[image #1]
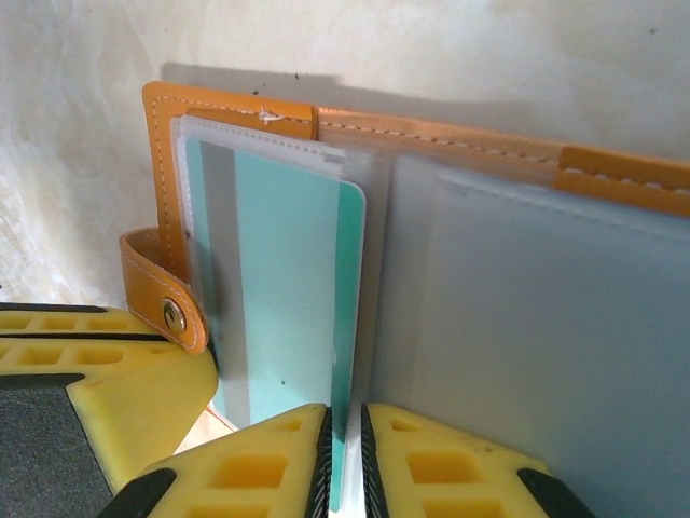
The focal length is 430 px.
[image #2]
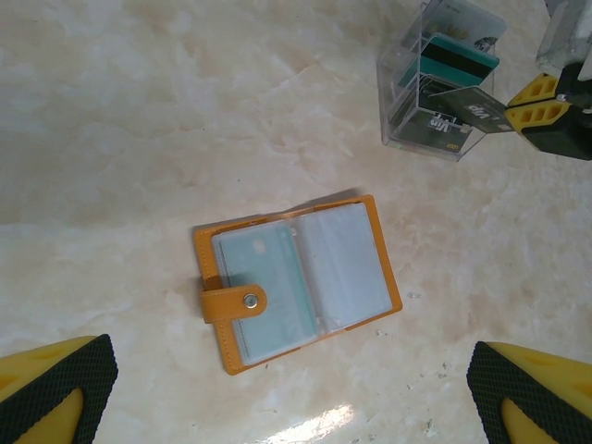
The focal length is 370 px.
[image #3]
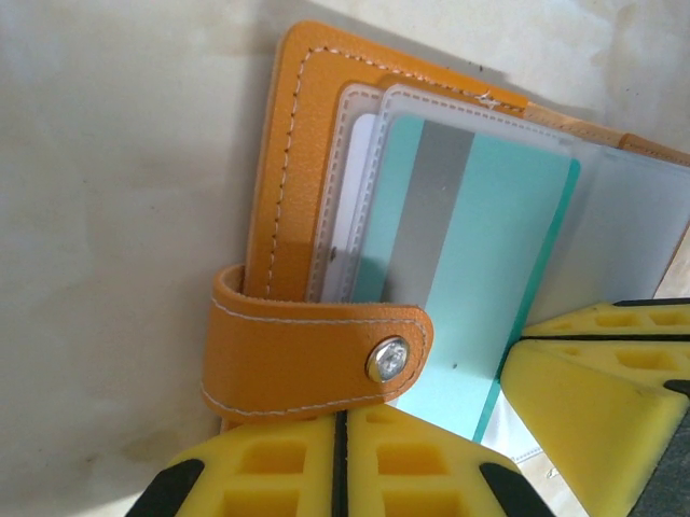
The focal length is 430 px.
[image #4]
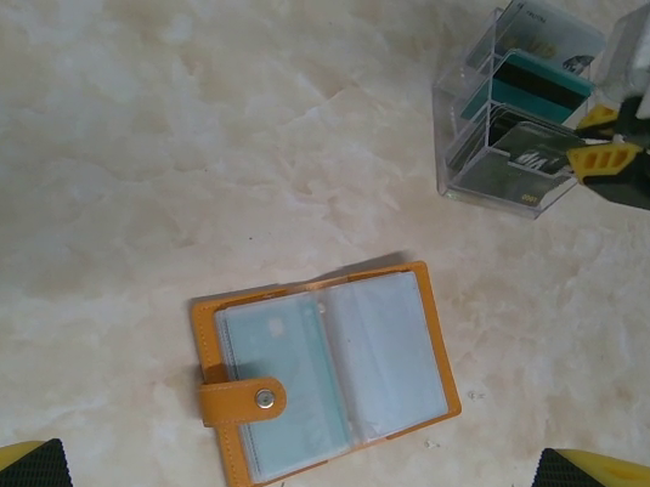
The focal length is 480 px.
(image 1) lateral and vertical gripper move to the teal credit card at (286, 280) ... left: 0.01 m, up: 0.03 m
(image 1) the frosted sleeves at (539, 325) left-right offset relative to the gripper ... right: 0.03 m
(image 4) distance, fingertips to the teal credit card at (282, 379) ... 0.17 m
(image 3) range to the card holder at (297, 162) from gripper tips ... 0.06 m
